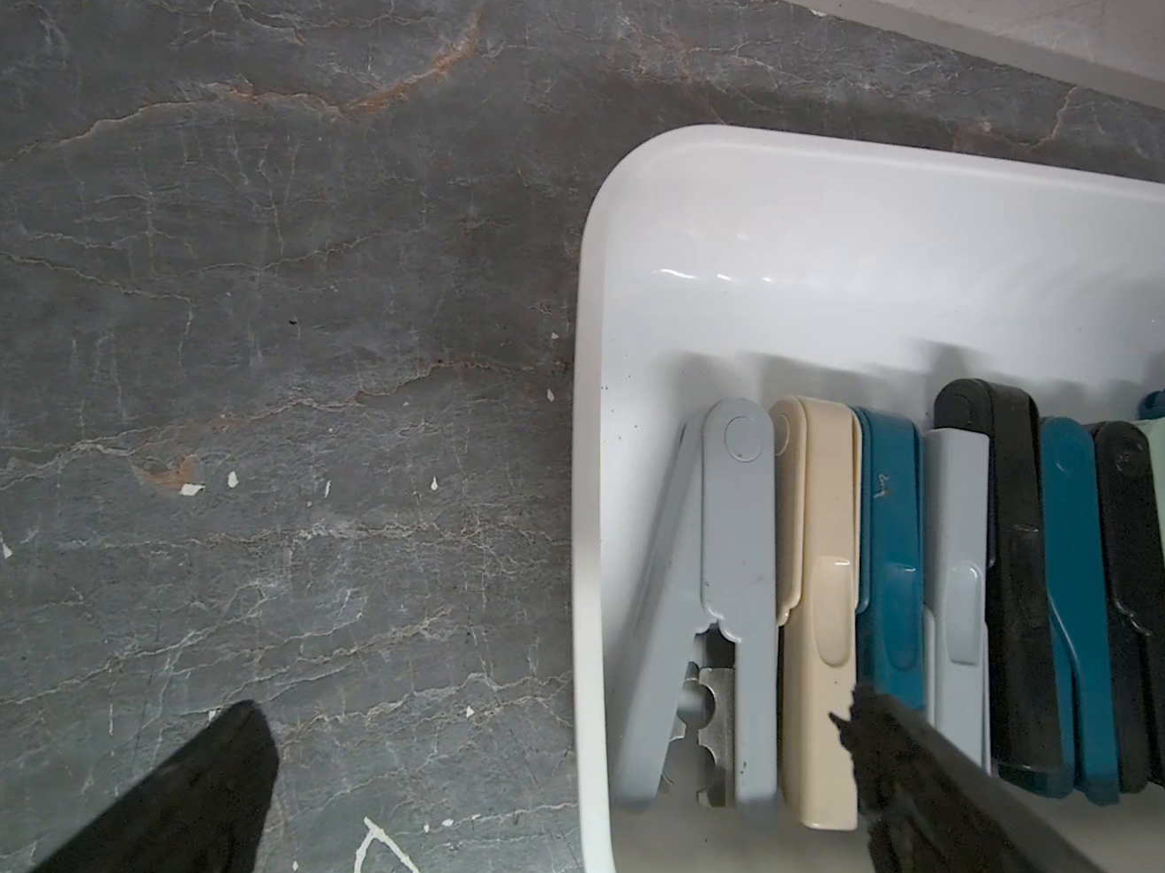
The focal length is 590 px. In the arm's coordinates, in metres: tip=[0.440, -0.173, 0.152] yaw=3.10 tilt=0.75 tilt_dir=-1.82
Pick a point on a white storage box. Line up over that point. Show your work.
White storage box: pixel (792, 264)
Spot straight below the gripper: (496, 650)
Gap right in the picture ~ 0.124 m
Gap up in the picture ~ 0.149 m
Picture right, in the arm's axes = (cos(yaw), sin(yaw)) = (cos(3.10), sin(3.10)) = (-0.999, 0.042)
Picture up, in the arm's axes = (-sin(yaw), cos(yaw)) = (-0.042, -0.999)
Move = gap right * picture right + gap up * picture up = 0.124 * (-0.999, 0.042) + 0.149 * (-0.042, -0.999) = (-0.130, -0.144) m
Goal = tip + move = (0.440, -0.173) + (-0.130, -0.144) = (0.310, -0.317) m
Length of the move = sqrt((-0.130)**2 + (-0.144)**2) = 0.194 m
Lined up to begin with (within 0.02 m)? 0.194 >= 0.02, so no
